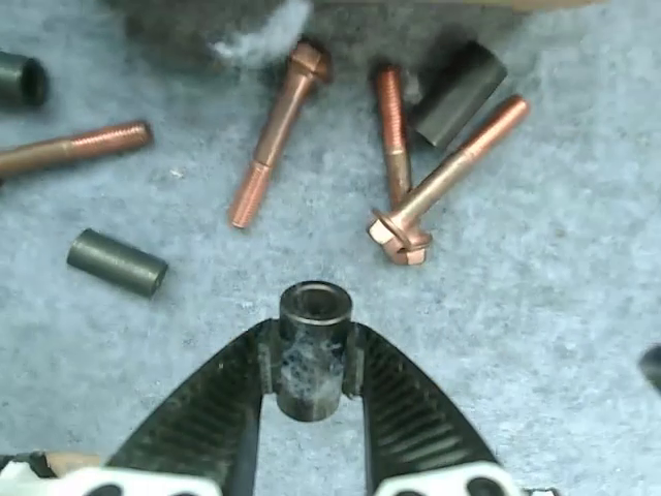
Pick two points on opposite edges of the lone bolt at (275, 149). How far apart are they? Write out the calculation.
True span ≈ 7.3 cm
Edges: (245, 227), (315, 47)
Span in pixels = sqrt((315 - 245)^2 + (227 - 47)^2) = 193 px
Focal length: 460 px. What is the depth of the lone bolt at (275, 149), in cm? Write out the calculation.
Distance from the camera = focal length * true span / span in pixels = 460 * 7.3 / 193 = 17.4 cm
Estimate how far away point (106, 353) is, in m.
0.222
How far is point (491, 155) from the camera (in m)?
0.182
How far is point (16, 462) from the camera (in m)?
0.240
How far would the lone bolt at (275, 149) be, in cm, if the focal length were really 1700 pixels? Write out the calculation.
Distance from the camera = focal length * true span / span in pixels = 1700 * 7.3 / 193 = 64.3 cm
